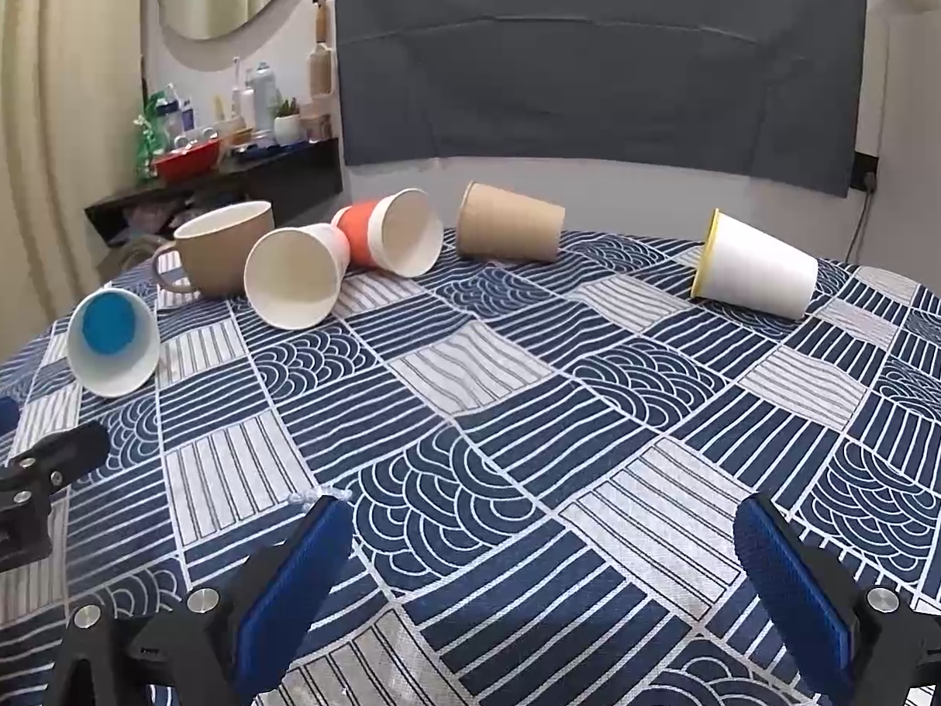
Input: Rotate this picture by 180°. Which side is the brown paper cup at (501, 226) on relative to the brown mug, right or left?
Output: left
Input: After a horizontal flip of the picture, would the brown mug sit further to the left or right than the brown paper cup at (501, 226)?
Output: right
